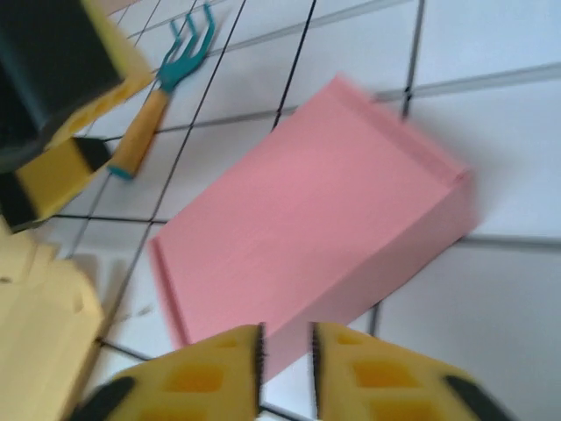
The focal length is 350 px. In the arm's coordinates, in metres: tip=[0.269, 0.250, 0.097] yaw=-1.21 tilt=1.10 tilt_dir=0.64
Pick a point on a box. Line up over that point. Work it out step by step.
Box: at (298, 220)
Going straight down, the gripper lands at: (380, 377)
Error right in the image ~ -0.015 m
Error up in the image ~ 0.065 m
Image right, in the arm's axes = (cos(yaw), sin(yaw)) = (cos(-1.21), sin(-1.21)) = (0.353, -0.936)
Image up, in the arm's axes = (-sin(yaw), cos(yaw)) = (0.936, 0.353)
Move = error right * image right + error up * image up = -0.015 * (0.353, -0.936) + 0.065 * (0.936, 0.353) = (0.056, 0.037) m
Target = tip + move = (0.269, 0.250) + (0.056, 0.037) = (0.325, 0.287) m
Distance to move = sqrt(0.056**2 + 0.037**2) = 0.067 m
Lined up before moving (within 0.02 m)? 0.067 >= 0.02, so no
